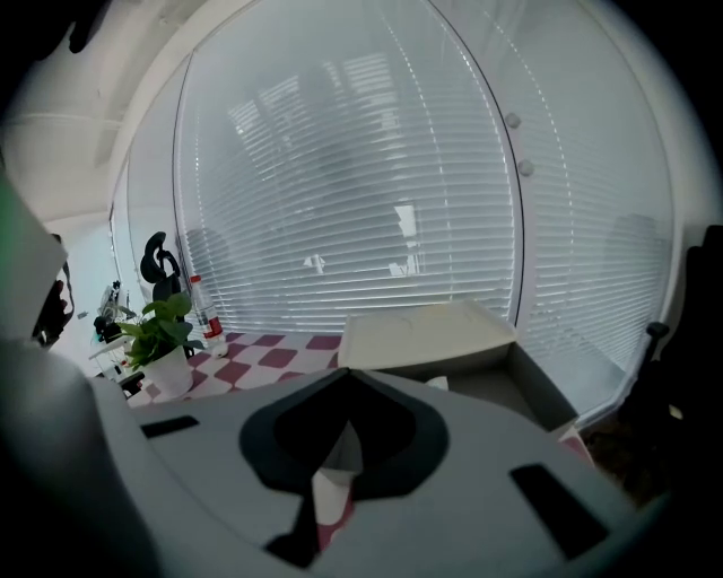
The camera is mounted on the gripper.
Give an estimate of the distance between the point at (438, 382) and the point at (325, 313). [inches]
Approx. 12.6 inches.

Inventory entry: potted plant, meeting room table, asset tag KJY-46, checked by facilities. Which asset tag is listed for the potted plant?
KJY-46

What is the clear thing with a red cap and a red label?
A plastic bottle

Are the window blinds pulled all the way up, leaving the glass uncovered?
No, the blinds are lowered across the glass.

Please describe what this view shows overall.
A fisheye view looks over a pale gripper toward a table with a red and white checked covering. A leafy potted plant, a bottle and an open box sit on the table. Behind them is a large glass panel with lowered blinds, and some dark equipment or furniture is visible off to the left.

